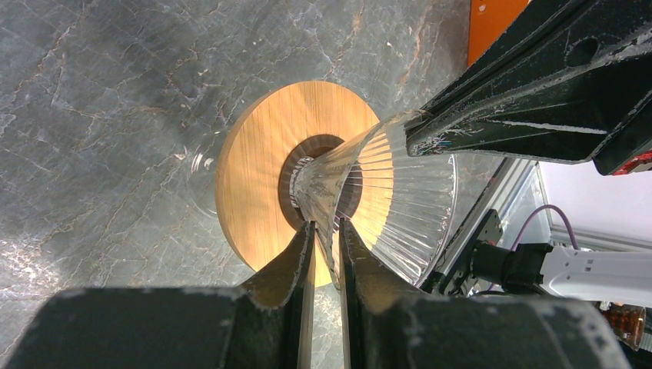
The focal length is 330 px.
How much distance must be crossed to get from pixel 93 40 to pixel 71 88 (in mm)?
38

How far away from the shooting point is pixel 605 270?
0.406 m

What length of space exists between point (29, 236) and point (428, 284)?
0.492 m

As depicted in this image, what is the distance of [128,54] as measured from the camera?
0.248m

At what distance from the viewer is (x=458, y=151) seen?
16.6cm

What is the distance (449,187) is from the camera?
0.650 ft

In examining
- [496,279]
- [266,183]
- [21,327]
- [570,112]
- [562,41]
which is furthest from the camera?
[496,279]

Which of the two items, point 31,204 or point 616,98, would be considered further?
point 31,204

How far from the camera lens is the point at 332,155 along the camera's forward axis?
169 mm

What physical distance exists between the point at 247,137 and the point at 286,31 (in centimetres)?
20.9

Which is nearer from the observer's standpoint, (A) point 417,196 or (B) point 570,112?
(B) point 570,112

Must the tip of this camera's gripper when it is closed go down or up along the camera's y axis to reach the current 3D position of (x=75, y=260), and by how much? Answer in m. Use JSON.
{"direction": "down", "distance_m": 0.037}

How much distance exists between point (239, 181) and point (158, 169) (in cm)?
14.5

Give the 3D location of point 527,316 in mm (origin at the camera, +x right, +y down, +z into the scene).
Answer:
(19, 13, 32)

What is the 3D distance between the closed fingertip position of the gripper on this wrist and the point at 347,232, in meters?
0.027

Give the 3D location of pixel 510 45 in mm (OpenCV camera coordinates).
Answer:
(68, -53, 125)

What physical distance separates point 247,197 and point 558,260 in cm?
47.7

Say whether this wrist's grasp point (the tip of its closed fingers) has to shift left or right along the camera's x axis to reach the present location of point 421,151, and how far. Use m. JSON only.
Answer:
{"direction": "right", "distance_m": 0.047}

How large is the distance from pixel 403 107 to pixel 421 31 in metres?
0.109

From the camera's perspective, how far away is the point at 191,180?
0.286 metres

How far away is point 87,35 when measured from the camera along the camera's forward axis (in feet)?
0.760

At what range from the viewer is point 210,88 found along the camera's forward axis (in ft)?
0.944

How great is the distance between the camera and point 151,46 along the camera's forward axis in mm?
257

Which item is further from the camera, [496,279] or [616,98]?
[496,279]

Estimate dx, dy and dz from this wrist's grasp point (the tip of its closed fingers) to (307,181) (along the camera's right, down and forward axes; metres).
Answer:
(-0.011, -0.021, 0.026)

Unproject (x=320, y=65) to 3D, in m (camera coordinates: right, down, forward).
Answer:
(-0.012, -0.128, 0.356)

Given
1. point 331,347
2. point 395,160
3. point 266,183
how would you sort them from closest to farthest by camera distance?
point 266,183, point 395,160, point 331,347
